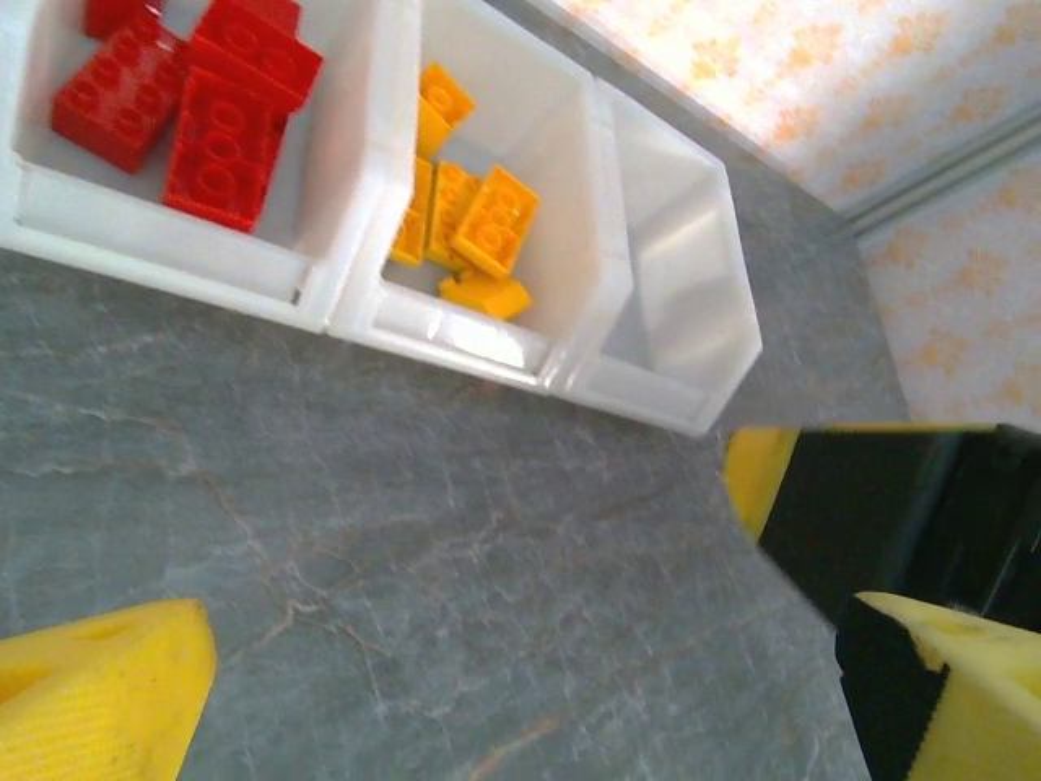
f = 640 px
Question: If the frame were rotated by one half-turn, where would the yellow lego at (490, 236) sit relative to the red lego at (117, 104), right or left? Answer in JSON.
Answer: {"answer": "left"}

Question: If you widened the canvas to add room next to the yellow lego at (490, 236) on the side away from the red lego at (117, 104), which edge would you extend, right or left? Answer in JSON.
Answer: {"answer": "right"}

